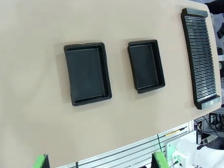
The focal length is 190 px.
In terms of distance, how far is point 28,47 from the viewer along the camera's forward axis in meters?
0.543

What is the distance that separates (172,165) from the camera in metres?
0.953

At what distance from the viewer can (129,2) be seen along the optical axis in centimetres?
71.1

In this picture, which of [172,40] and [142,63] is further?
[172,40]

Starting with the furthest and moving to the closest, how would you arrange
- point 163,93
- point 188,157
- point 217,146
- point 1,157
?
point 217,146 > point 188,157 > point 163,93 > point 1,157

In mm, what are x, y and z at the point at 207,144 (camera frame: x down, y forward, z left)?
(788, 2262, -1301)

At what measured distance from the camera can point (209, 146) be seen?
2279mm

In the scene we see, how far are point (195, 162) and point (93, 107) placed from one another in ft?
2.092

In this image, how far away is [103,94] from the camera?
65.2 cm

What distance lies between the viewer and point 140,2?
73.4 centimetres

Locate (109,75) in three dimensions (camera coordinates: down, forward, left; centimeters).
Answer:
(-2.9, 64.1, 1.0)

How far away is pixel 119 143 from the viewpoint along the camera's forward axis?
0.684 metres

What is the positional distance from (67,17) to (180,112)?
0.621 meters

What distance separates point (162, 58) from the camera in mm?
778

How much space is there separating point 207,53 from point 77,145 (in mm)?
767

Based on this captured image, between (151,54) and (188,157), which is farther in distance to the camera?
(188,157)

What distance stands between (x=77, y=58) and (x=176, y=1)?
57.3 centimetres
